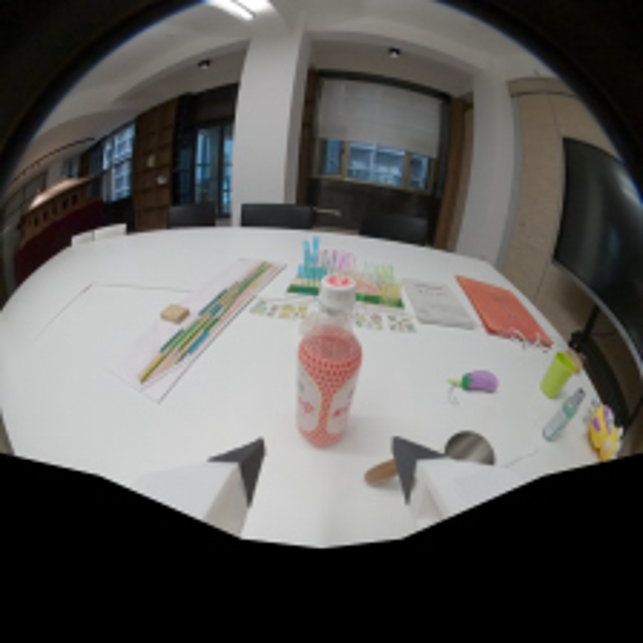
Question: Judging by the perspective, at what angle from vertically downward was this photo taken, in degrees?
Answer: 56 deg

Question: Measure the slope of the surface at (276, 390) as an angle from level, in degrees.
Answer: 0 deg

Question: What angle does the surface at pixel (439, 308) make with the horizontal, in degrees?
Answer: 1 deg

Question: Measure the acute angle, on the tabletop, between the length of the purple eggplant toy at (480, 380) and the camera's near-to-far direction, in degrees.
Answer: 81 deg

